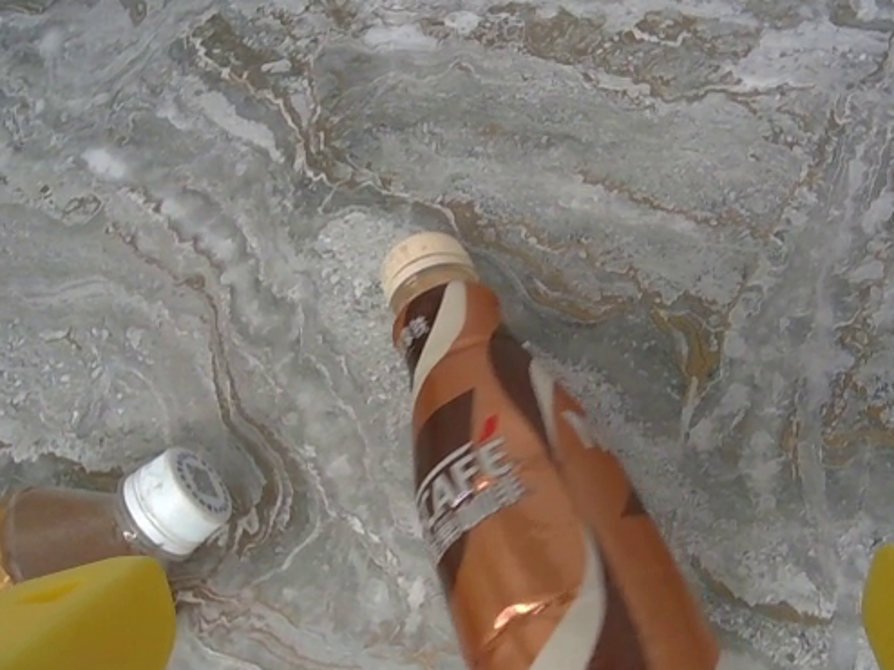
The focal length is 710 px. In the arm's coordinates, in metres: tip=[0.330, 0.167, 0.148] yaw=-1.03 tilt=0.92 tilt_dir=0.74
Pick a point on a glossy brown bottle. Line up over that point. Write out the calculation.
Glossy brown bottle: pixel (527, 555)
Where the gripper would land: (601, 613)
Error right in the picture ≈ -0.016 m
Error up in the picture ≈ 0.013 m
Picture right, in the arm's axes = (cos(yaw), sin(yaw)) = (cos(-1.03), sin(-1.03)) = (0.515, -0.857)
Picture up, in the arm's axes = (-sin(yaw), cos(yaw)) = (0.857, 0.515)
Move = error right · picture right + error up · picture up = -0.016 · (0.515, -0.857) + 0.013 · (0.857, 0.515) = (0.003, 0.020) m
Target = tip + move = (0.330, 0.167) + (0.003, 0.020) = (0.333, 0.187) m
Length of the move = √(0.003² + 0.020²) = 0.02022 m
Lined up before moving (within 0.02 m)? 0.02022 ≥ 0.02, so no
